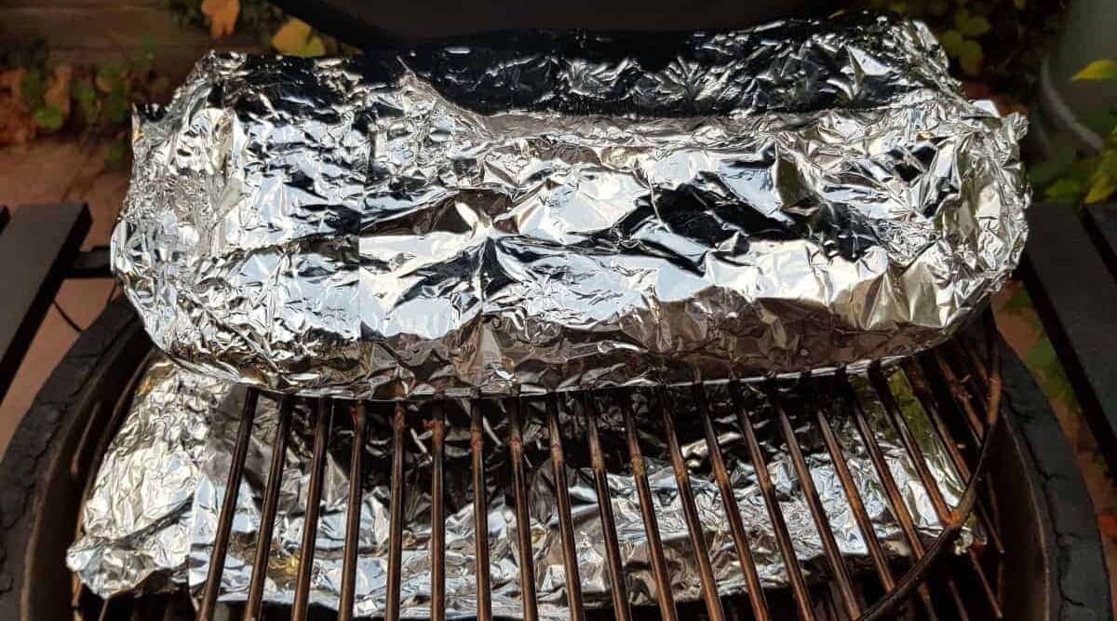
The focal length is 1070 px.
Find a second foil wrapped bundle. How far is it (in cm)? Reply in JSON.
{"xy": [569, 210], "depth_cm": 45.5}
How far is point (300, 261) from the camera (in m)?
0.445
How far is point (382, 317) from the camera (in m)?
0.434
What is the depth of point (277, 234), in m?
0.454
